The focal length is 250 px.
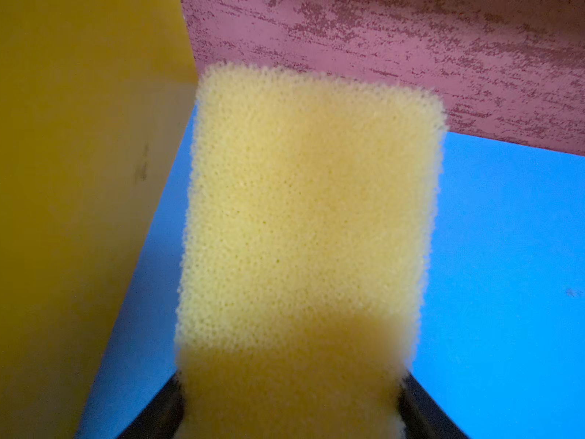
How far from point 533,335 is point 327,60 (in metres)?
0.31

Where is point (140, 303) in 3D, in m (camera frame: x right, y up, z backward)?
(-0.064, -0.033, -0.104)

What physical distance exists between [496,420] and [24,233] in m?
0.17

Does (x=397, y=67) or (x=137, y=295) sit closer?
(x=137, y=295)

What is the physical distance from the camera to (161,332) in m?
0.10

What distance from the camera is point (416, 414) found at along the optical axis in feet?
0.21

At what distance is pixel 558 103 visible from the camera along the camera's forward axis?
0.30m

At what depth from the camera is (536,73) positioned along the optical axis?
277mm

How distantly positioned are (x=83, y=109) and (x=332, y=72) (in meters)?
0.31

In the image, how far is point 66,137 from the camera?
6.8 centimetres

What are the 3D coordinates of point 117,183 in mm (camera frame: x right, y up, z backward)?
(-65, 13, -91)

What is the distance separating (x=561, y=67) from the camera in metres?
0.27

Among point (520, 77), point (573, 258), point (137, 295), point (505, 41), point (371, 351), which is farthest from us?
point (520, 77)

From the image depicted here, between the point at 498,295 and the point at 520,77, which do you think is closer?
the point at 498,295

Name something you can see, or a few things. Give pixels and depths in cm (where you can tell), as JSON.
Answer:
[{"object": "pale yellow foam sponge", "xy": [299, 228]}, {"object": "blue board", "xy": [531, 266], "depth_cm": 13.4}]

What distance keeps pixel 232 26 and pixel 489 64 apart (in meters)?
0.30

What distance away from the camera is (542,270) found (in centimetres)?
13.3

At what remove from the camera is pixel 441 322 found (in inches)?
4.59
